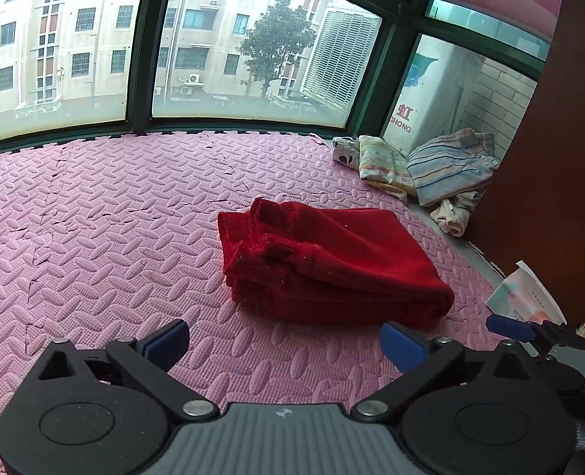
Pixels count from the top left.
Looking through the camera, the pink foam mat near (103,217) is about 0.325 metres away.
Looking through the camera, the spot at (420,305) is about 0.296 metres away.
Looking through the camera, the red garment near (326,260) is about 0.249 metres away.
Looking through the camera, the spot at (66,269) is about 0.246 metres away.
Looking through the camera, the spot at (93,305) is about 0.228 metres away.
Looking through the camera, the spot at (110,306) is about 0.235 metres away.
